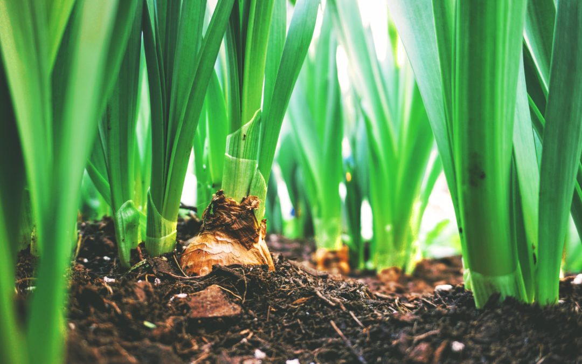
Prompt: Depth reading at the twig in soil at x=347, y=342? Round it. Write numbers in words.
Response: Nineteen centimetres.

Prompt: Depth reading at the point at x=191, y=102? Round it. Write numbers in words.
Response: Twenty-two centimetres.

Prompt: Depth reading at the point at x=493, y=169? Round it. Write numbers in words.
Response: Eighteen centimetres.

Prompt: Depth reading at the dry papery husk at x=227, y=238? Round it. Write numbers in words.
Response: Twenty-four centimetres.

